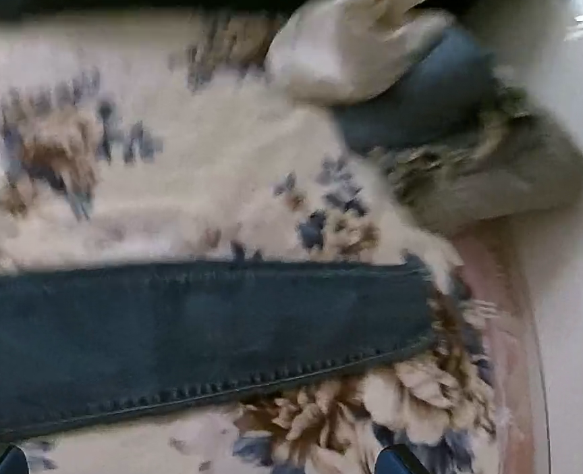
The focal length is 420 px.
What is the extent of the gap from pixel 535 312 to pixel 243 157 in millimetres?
518

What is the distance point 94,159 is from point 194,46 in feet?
0.765

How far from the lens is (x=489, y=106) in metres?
0.409

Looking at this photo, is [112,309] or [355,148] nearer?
[112,309]

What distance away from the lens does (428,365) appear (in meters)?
0.456

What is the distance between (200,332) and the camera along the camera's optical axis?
1.238 ft

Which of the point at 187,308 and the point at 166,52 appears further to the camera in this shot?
the point at 166,52

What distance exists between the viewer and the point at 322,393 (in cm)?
40.0

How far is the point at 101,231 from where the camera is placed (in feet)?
1.272

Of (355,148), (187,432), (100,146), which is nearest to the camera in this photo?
(187,432)

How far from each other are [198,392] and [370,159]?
1.226 feet

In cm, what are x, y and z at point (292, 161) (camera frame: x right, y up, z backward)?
(0.4, 9.4, -51.0)

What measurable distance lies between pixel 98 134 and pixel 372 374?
1.351ft

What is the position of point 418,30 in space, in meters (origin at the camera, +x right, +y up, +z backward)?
(0.149, 0.233, -0.408)

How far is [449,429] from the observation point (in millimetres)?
430

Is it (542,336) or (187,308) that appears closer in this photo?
(187,308)

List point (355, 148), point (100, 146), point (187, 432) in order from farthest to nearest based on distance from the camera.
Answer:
point (355, 148)
point (100, 146)
point (187, 432)

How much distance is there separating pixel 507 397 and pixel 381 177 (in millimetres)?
349

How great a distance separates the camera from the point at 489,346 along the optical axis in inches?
20.23

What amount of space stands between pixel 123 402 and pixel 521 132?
492 millimetres

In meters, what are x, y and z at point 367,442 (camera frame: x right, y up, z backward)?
(0.087, -0.207, -0.390)

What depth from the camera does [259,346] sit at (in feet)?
1.295

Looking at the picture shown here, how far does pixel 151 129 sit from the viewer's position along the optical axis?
46.3 centimetres
